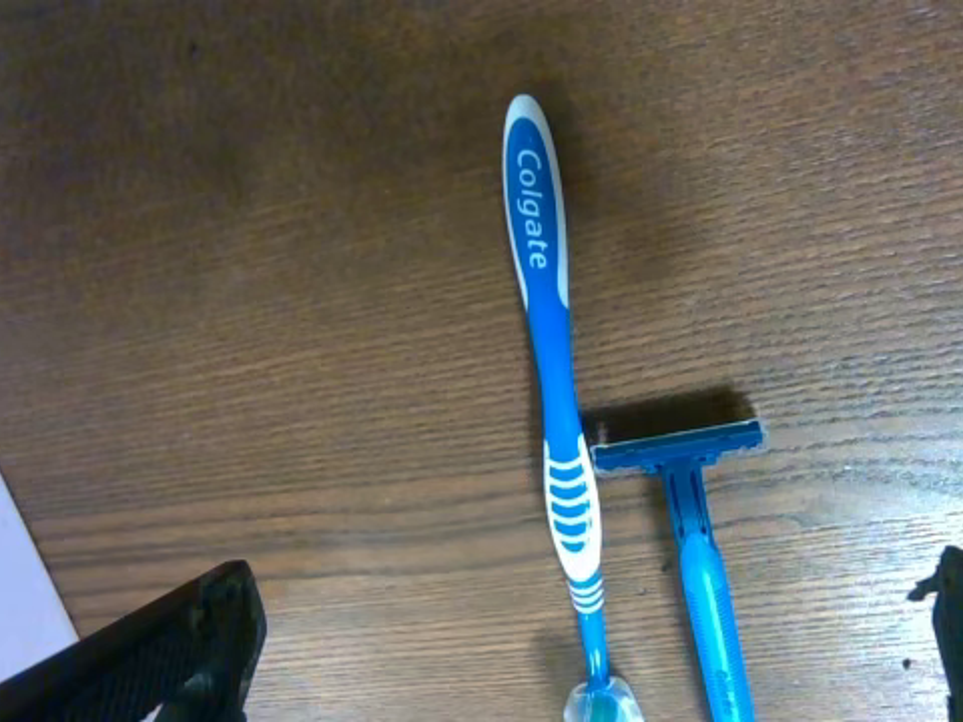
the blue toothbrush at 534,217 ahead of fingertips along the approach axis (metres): 0.07
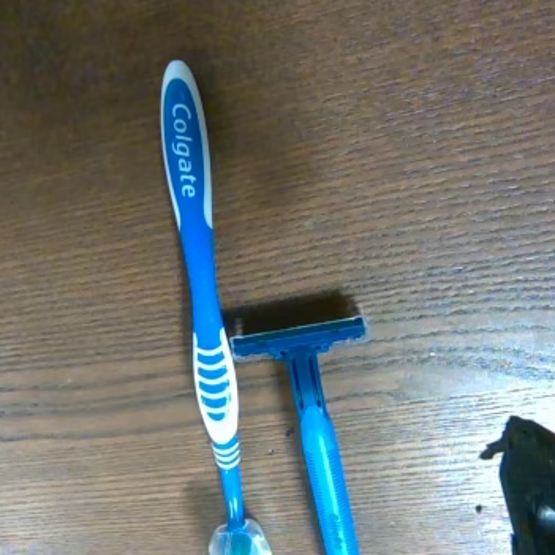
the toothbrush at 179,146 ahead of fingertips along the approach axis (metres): 0.07
